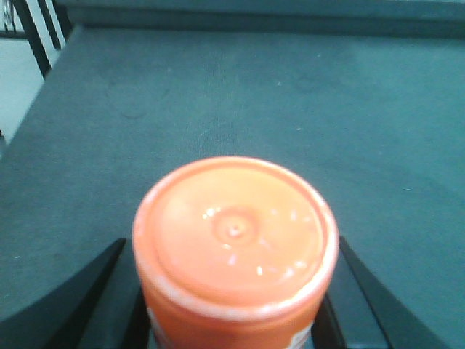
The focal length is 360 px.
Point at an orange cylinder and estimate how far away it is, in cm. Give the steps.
Pixel: (235, 235)
Endpoints: (134, 252), (337, 252)
Span in pixels = 337 − 134 = 203 px
True span ≈ 4.7 cm
Depth = focal length × true span / span in pixels = 360 × 4.7 / 203 = 8.3 cm
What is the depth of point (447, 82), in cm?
64.3
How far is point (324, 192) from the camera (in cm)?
47.0
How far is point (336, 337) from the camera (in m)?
0.08
